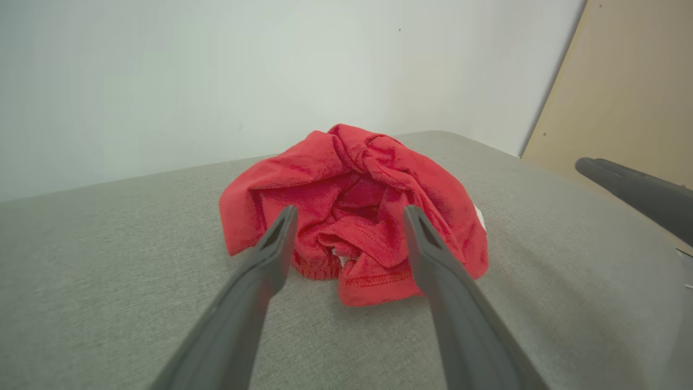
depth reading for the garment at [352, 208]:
8.8 in
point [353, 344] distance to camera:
6.9 in
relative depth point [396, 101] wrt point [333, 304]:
20.2 in
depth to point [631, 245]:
12.8 in
